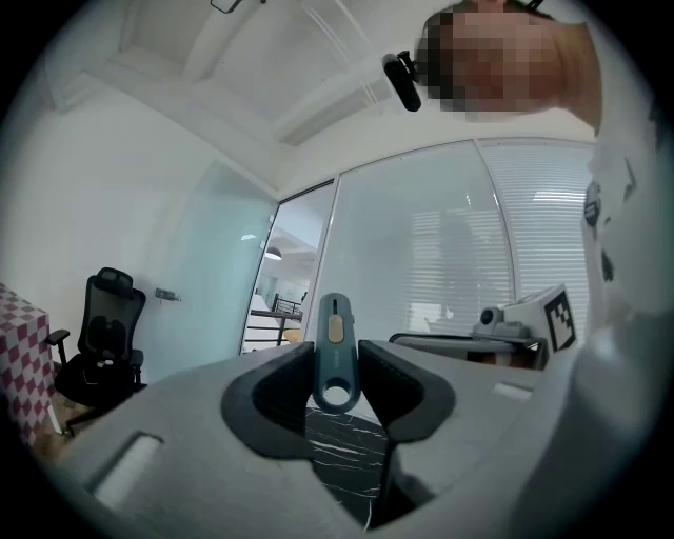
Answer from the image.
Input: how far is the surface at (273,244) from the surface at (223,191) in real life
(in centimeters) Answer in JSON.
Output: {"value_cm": 118.2}
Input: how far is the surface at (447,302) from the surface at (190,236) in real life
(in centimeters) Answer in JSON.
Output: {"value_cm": 195.5}
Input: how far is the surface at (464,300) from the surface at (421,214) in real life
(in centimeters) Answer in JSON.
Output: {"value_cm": 51.7}
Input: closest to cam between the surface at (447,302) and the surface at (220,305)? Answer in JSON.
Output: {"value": "surface at (447,302)"}
